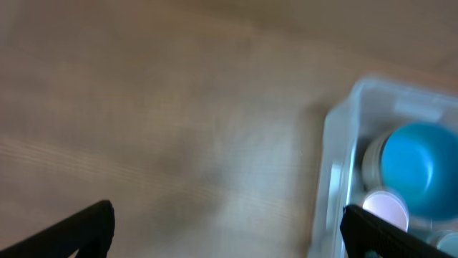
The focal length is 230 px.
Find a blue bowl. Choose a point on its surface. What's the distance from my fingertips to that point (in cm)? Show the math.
Where the fingertips would meet: at (228, 212), depth ~ 9.5 cm
Blue bowl: at (418, 163), depth ~ 45.5 cm
Ahead = object depth - fingertip depth = 45.5 - 9.5 = 36.0 cm
Right of the fingertips ~ 37.4 cm
Down from the fingertips ~ 3.3 cm
Straight-line distance = sqrt(ahead**2 + right**2 + down**2) = sqrt(36.0**2 + 37.4**2 + 3.3**2) = 52.0 cm
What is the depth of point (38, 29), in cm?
50.3
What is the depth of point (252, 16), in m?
0.542
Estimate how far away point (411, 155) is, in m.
0.457
